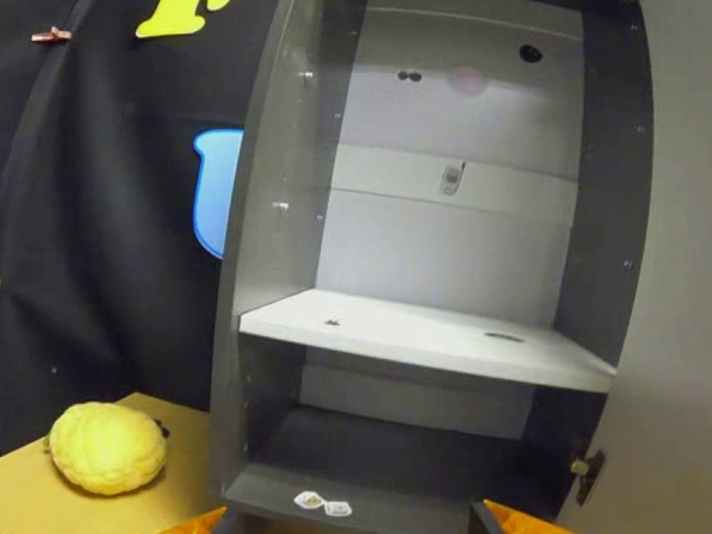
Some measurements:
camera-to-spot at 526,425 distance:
57.2 centimeters
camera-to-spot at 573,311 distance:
50.2 centimeters
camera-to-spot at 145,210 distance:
77.9 centimeters
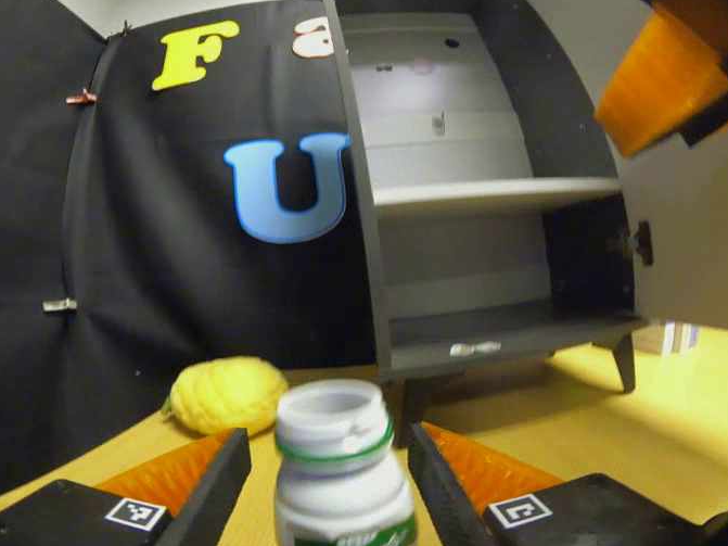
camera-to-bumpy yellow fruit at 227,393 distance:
40.5 centimeters
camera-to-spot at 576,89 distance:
39.5 centimeters
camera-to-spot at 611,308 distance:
43.5 centimeters
